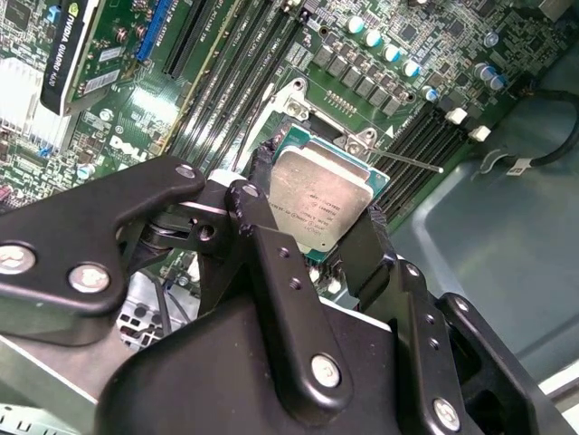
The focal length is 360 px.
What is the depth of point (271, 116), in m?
0.226
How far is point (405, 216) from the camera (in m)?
0.263
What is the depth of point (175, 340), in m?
0.062
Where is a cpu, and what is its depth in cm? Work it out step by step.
Location: (323, 192)
Edges: (272, 162), (355, 221)
Apparent size = √((355 - 272)² + (221 - 162)²) = 102 px
Physical size ≈ 4.3 cm
Depth = focal length · physical size / apparent size = 360 · 4.3 / 102 = 15.2 cm
